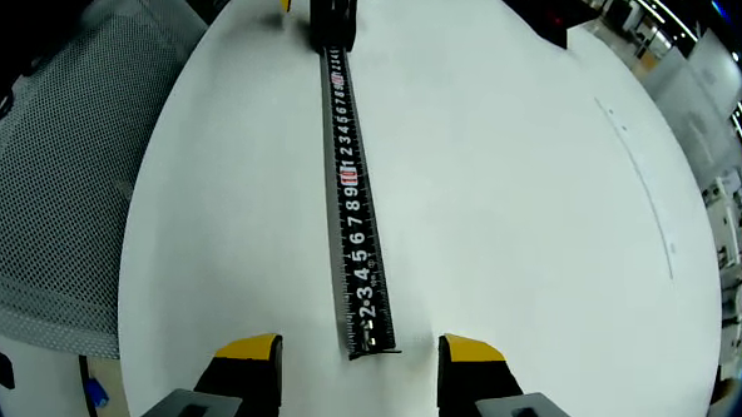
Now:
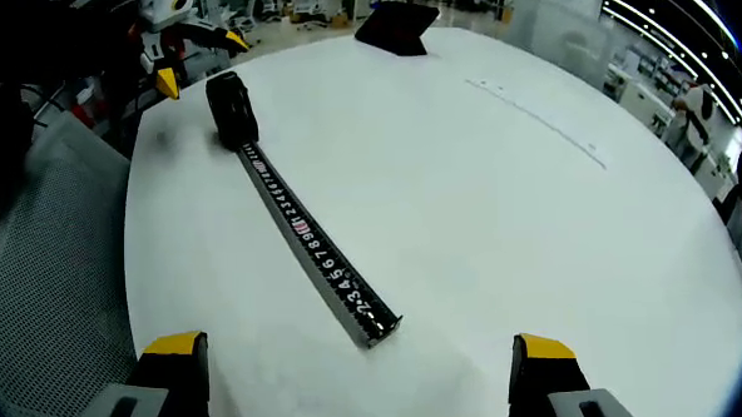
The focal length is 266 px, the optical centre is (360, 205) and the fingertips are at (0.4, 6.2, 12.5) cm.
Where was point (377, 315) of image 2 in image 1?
[377, 328]
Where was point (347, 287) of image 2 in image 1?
[363, 278]
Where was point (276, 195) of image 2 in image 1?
[339, 124]
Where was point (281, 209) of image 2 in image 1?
[336, 144]
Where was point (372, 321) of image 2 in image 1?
[367, 333]
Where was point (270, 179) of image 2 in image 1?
[341, 101]
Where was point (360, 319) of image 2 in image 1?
[355, 325]
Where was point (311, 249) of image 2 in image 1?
[346, 210]
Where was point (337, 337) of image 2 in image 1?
[325, 329]
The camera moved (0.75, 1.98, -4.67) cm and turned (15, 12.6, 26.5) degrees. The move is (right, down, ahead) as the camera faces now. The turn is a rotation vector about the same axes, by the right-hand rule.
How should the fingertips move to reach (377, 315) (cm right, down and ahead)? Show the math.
Match in image 1: (377, 328)
Lens distortion: small
Corrected for the turn = (377, 328) rotated by (-15, -12.6, -26.5) degrees = (397, 410)
Parallax in y = 410 - 315 = 95 px
Pixels from centre = 410 - 205 = 205 px
Depth = (focal length · move down - pixels from centre · move ahead) / parallax = (266 · 1.98 - 205 · (-4.67)) / 95 = (526.68 - (-957.35)) / 95 = 1484.03 / 95 = 15.6 cm
Right of the camera ≈ 1.1 cm
Down from the camera ≈ 6.9 cm
Offset = (right, down, depth) - fingertips = (1.1, 6.9, 15.6) - (0.4, 6.2, 12.5) = (0.7, 0.7, 3.1) cm
Between the fingers? no
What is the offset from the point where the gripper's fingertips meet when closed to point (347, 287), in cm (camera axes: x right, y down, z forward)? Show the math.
Match in image 1: (363, 278)
Lens distortion: small
Corrected for the turn = (363, 278) rotated by (-15, -12.6, -26.5) degrees = (357, 363)
Parallax in y = 363 - 287 = 76 px
Pixels from centre = 363 - 205 = 158 px
Depth = (focal length · move down - pixels from centre · move ahead) / parallax = (266 · 1.98 - 158 · (-4.67)) / 76 = (526.68 - (-737.86)) / 76 = 1264.54 / 76 = 16.6 cm
Right of the camera ≈ -0.8 cm
Down from the camera ≈ 5.3 cm
Offset = (right, down, depth) - fingertips = (-0.8, 5.3, 16.6) - (0.4, 6.2, 12.5) = (-1.2, -0.9, 4.1) cm
Between the fingers? no
